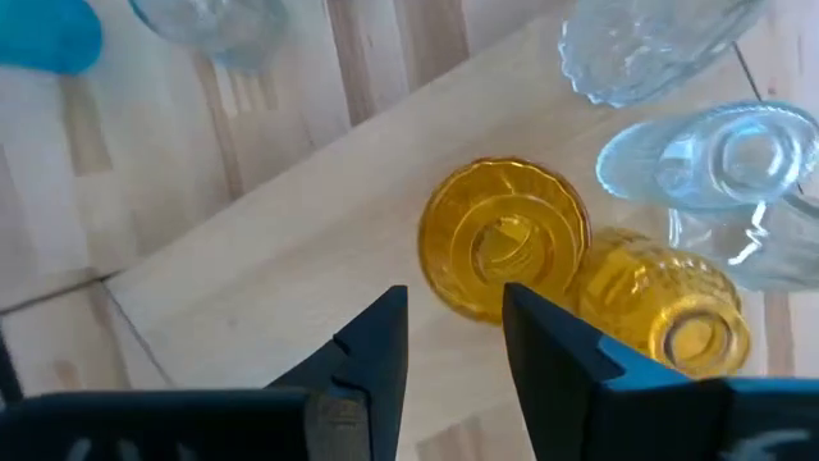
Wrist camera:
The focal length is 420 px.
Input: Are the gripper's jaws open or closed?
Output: The gripper's jaws are open.
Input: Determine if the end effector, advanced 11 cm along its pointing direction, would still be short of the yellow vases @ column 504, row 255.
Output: No
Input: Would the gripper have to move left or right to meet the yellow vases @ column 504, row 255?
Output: Right
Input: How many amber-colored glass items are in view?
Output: Two
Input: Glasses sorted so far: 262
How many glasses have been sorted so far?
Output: 262 glasses
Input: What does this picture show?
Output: A dark two-fingered gripper is held above a light wooden surface with amber, clear and blue glassware on it.
